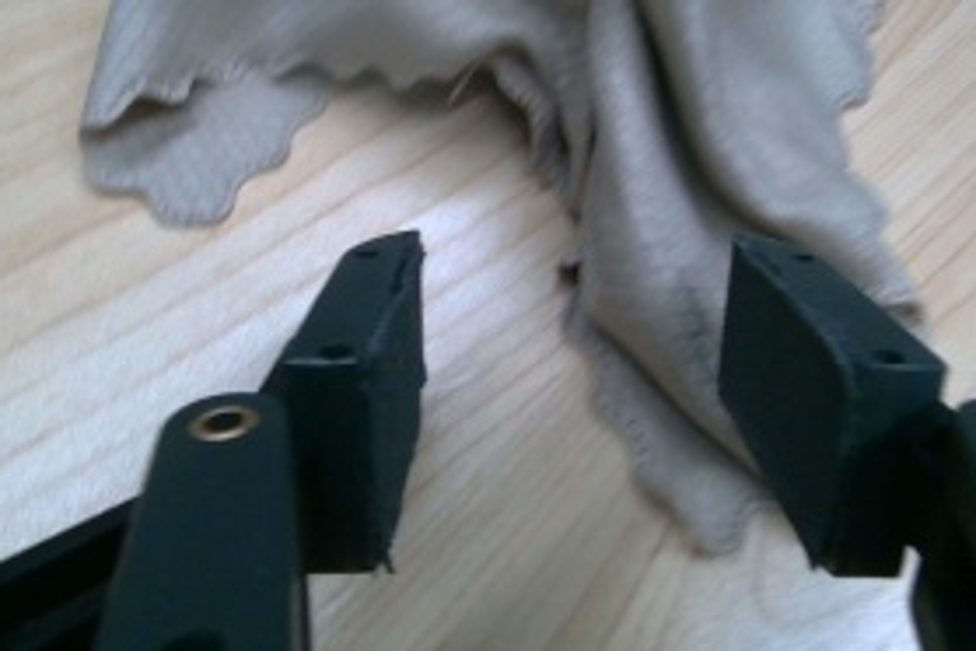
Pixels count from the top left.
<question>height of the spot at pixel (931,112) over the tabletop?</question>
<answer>0.000 meters</answer>
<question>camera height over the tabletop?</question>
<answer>0.109 meters</answer>
